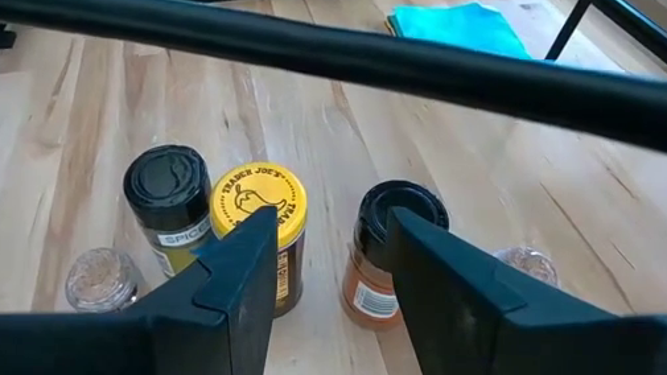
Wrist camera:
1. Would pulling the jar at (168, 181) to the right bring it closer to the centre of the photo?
Yes
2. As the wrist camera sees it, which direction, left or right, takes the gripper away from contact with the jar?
Right
